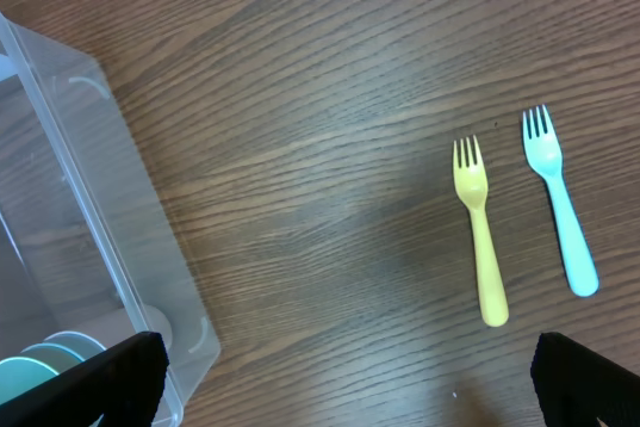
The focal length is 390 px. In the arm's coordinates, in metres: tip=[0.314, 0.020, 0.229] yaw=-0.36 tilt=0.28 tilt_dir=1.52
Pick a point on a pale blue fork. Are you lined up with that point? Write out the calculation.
Pale blue fork: pixel (539, 132)
Spot straight below the gripper: (369, 210)
Offset right in the image ≈ 0.132 m
Offset up in the image ≈ 0.065 m
Image right, in the arm's axes = (cos(yaw), sin(yaw)) = (cos(-0.36), sin(-0.36)) = (0.936, -0.352)
Image up, in the arm's axes = (-sin(yaw), cos(yaw)) = (0.352, 0.936)
Move = offset right × image right + offset up × image up = 0.132 × (0.936, -0.352) + 0.065 × (0.352, 0.936) = (0.146, 0.014) m
New position = tip + move = (0.314, 0.020) + (0.146, 0.014) = (0.460, 0.034) m
Length of the move = √(0.146² + 0.014²) = 0.147 m
Lined up (within 0.02 m)? 0.147 ≥ 0.02, so no
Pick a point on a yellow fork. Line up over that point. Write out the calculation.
Yellow fork: pixel (470, 177)
Spot straight below the gripper: (369, 210)
Offset right in the image ≈ 0.081 m
Offset up in the image ≈ 0.029 m
Image right, in the arm's axes = (cos(yaw), sin(yaw)) = (cos(-0.36), sin(-0.36)) = (0.936, -0.352)
Image up, in the arm's axes = (-sin(yaw), cos(yaw)) = (0.352, 0.936)
Move = offset right × image right + offset up × image up = 0.081 × (0.936, -0.352) + 0.029 × (0.352, 0.936) = (0.086, -0.001) m
New position = tip + move = (0.314, 0.020) + (0.086, -0.001) = (0.400, 0.019) m
Length of the move = √(0.086² + (-0.001)²) = 0.086 m
Lined up before moving (within 0.02 m)? 0.086 ≥ 0.02, so no
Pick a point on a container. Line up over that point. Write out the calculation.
Container: pixel (75, 258)
Spot straight below the gripper: (369, 210)
Offset right in the image ≈ -0.283 m
Offset up in the image ≈ -0.052 m
Image right, in the arm's axes = (cos(yaw), sin(yaw)) = (cos(-0.36), sin(-0.36)) = (0.936, -0.352)
Image up, in the arm's axes = (-sin(yaw), cos(yaw)) = (0.352, 0.936)
Move = offset right × image right + offset up × image up = -0.283 × (0.936, -0.352) + (-0.052) × (0.352, 0.936) = (-0.283, 0.051) m
New position = tip + move = (0.314, 0.020) + (-0.283, 0.051) = (0.031, 0.071) m
Length of the move = √((-0.283)² + 0.051²) = 0.288 m
Lined up before moving (within 0.02 m)? 0.288 ≥ 0.02, so no
